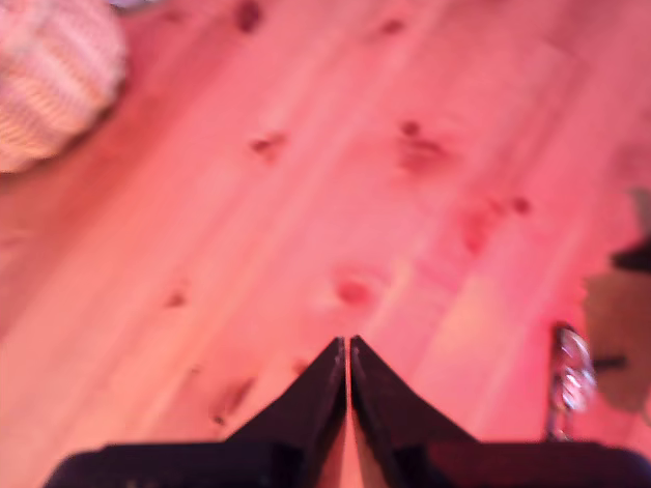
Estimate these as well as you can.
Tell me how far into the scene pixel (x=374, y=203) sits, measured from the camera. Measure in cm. 38.2
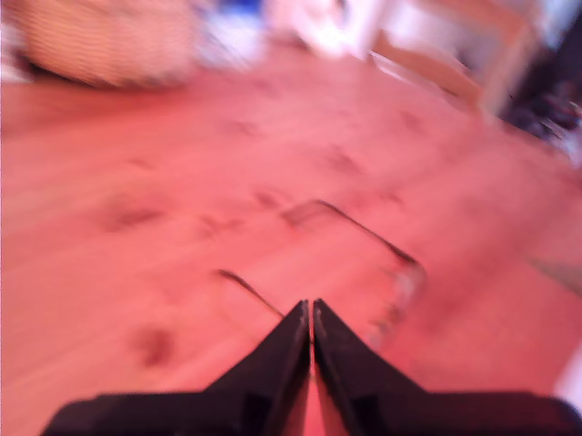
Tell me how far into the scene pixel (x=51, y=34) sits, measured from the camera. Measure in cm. 48.6
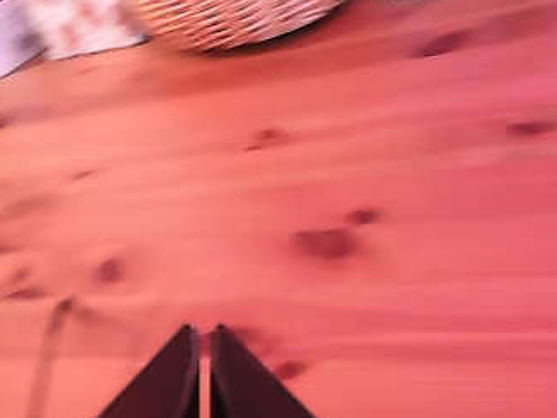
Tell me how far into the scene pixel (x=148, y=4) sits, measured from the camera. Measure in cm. 65.6
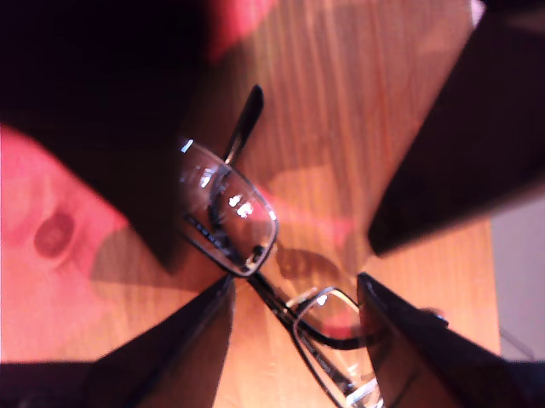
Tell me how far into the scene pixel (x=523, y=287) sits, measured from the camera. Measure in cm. 15.2
